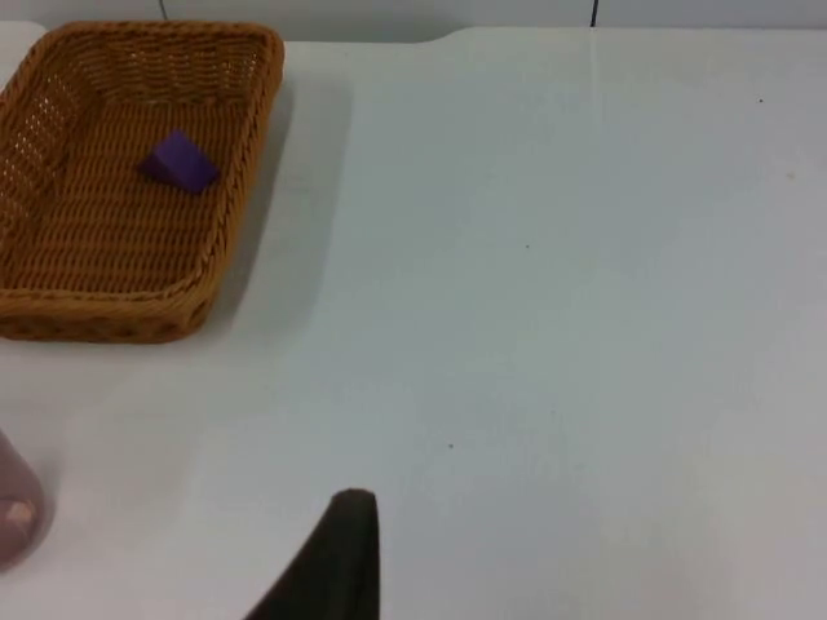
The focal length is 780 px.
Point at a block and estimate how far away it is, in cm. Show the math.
Location: (176, 162)
Edge pixels: (165, 182), (198, 149)
Span in pixels = sqrt((198 - 165)^2 + (182 - 149)^2) = 47 px
True span: about 3.4 cm
Distance = focal length * true span / span in pixels = 780 * 3.4 / 47 = 56.4 cm
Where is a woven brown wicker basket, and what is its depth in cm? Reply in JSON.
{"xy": [113, 255], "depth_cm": 54.8}
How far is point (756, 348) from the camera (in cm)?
47.8
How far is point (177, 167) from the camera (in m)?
0.569
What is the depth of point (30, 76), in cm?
60.1
